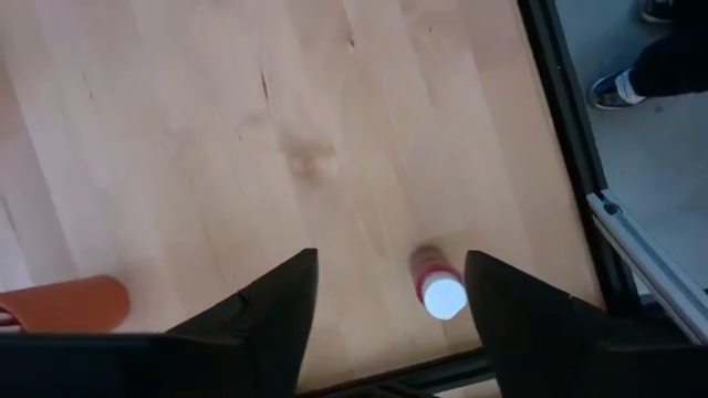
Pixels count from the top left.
Query: Can you tell me the distance from the gripper's fingers to the black frame rail at (559, 132)? (Unit: centimeters) Number only.
Result: 27.6
Query: Does the hand's line of travel pass the white cap at (444, 292) at a distance of 5 cm or less? Write 1 for yes and 0 for no.
Result: 0
Query: In the approach direction, what's the distance between the fingertips and the white cap at (444, 292)? (Unit: centimeters) Number only.
Result: 9.7
